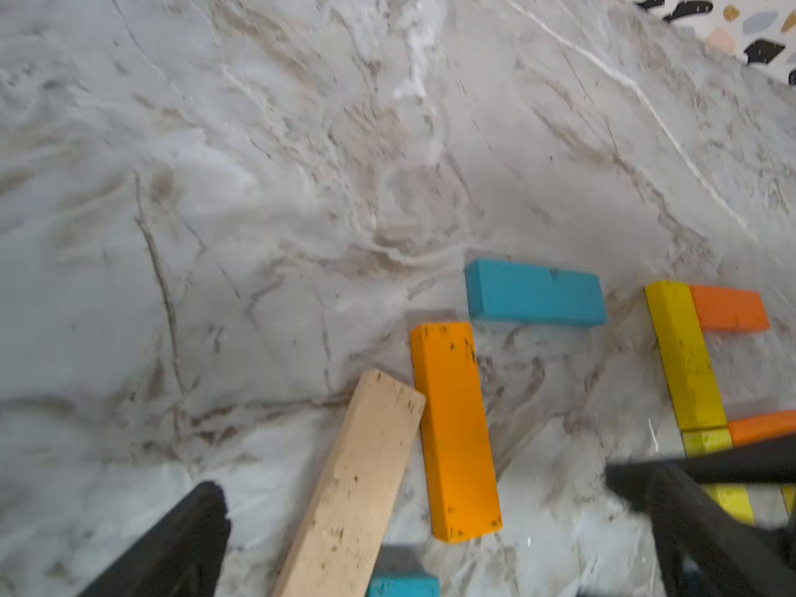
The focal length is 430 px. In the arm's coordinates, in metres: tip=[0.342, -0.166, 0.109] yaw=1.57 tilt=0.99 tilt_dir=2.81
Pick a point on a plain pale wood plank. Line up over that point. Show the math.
Plain pale wood plank: at (332, 556)
Spot straight below the gripper: (321, 489)
Error right in the picture ≈ 0.006 m
Error up in the picture ≈ -0.021 m
Picture right, in the arm's axes = (cos(yaw), sin(yaw)) = (cos(1.57), sin(1.57)) = (0.001, 1.000)
Picture up, in the arm's axes = (-sin(yaw), cos(yaw)) = (-1.000, 0.001)
Move = error right × picture right + error up × picture up = 0.006 × (0.001, 1.000) + (-0.021) × (-1.000, 0.001) = (0.021, 0.006) m
Target = tip + move = (0.342, -0.166) + (0.021, 0.006) = (0.363, -0.160) m
Distance to move = √(0.021² + 0.006²) = 0.022 m
Lined up to begin with (within 0.02 m)? 0.022 ≥ 0.02, so no
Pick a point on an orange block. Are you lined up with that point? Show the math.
Orange block: at (465, 511)
Spot straight below the gripper: (321, 489)
Error right in the picture ≈ 0.062 m
Error up in the picture ≈ -0.009 m
Picture right, in the arm's axes = (cos(yaw), sin(yaw)) = (cos(1.57), sin(1.57)) = (0.001, 1.000)
Picture up, in the arm's axes = (-sin(yaw), cos(yaw)) = (-1.000, 0.001)
Move = error right × picture right + error up × picture up = 0.062 × (0.001, 1.000) + (-0.009) × (-1.000, 0.001) = (0.009, 0.062) m
Target = tip + move = (0.342, -0.166) + (0.009, 0.062) = (0.351, -0.104) m
Distance to move = √(0.009² + 0.062²) = 0.063 m
Lined up (within 0.02 m)? 0.063 ≥ 0.02, so no
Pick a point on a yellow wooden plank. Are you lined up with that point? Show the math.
Yellow wooden plank: at (680, 333)
Spot straight below the gripper: (321, 489)
Error right in the picture ≈ 0.230 m
Error up in the picture ≈ 0.081 m
Picture right, in the arm's axes = (cos(yaw), sin(yaw)) = (cos(1.57), sin(1.57)) = (0.001, 1.000)
Picture up, in the arm's axes = (-sin(yaw), cos(yaw)) = (-1.000, 0.001)
Move = error right × picture right + error up × picture up = 0.230 × (0.001, 1.000) + 0.081 × (-1.000, 0.001) = (-0.081, 0.230) m
Target = tip + move = (0.342, -0.166) + (-0.081, 0.230) = (0.261, 0.064) m
Distance to move = √((-0.081)² + 0.230²) = 0.244 m
Lined up (within 0.02 m)? 0.244 ≥ 0.02, so no
